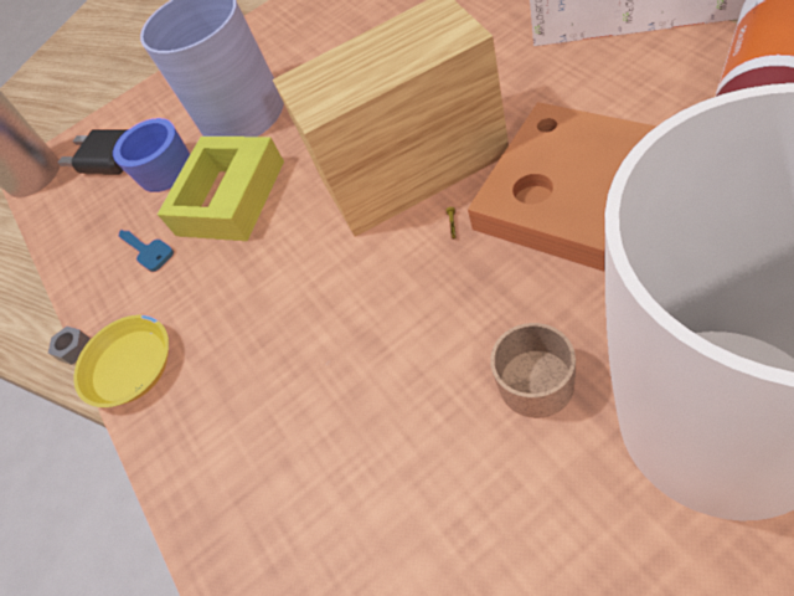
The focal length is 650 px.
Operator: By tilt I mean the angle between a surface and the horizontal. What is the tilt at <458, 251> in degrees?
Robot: 0
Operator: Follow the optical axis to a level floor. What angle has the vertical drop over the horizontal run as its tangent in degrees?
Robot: 54
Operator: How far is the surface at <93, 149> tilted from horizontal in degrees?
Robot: 0
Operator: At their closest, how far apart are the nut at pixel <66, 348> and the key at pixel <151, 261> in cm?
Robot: 5.3
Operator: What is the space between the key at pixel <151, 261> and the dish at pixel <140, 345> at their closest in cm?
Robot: 3.9
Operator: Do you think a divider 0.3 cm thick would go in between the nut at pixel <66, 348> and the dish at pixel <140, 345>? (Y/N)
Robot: Y
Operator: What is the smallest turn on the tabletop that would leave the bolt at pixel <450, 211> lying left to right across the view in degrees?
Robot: 88
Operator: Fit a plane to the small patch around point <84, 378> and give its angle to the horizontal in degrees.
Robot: 59
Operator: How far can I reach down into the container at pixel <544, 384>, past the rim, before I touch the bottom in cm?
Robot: 2.3
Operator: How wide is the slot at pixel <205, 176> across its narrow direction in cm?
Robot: 2.7
